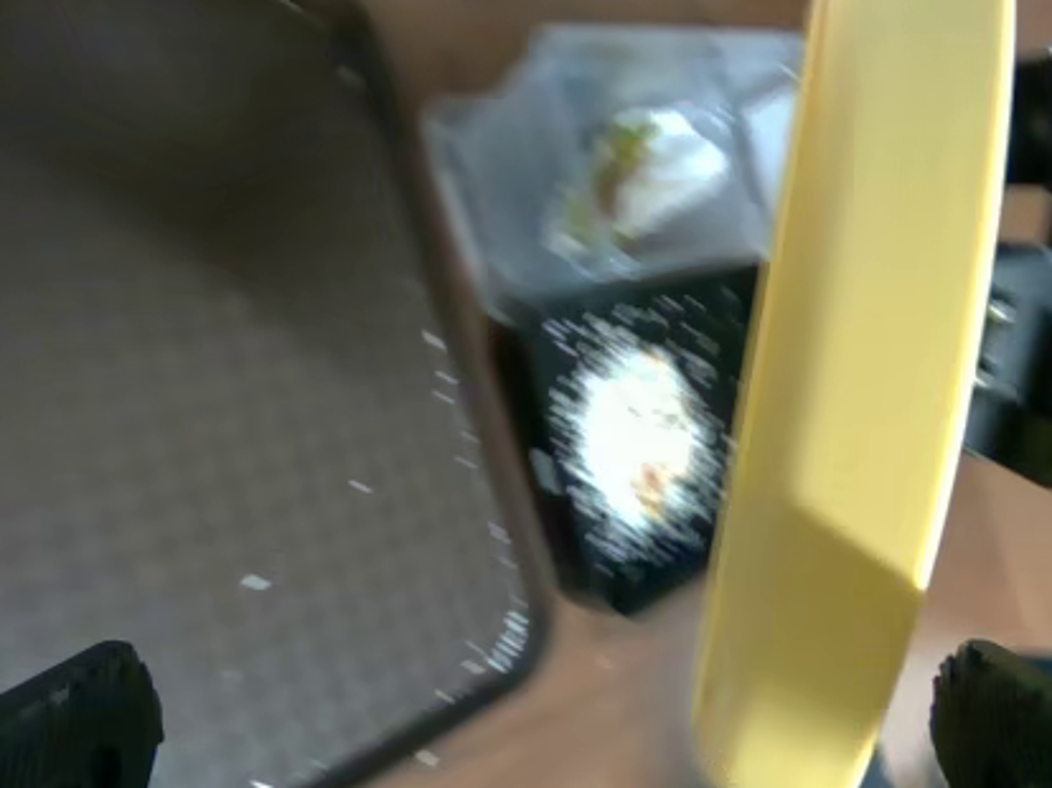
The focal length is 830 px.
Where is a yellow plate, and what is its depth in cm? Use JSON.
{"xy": [860, 380], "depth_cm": 10.9}
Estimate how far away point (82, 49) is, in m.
0.37
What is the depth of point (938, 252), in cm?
10.5
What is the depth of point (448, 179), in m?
0.48
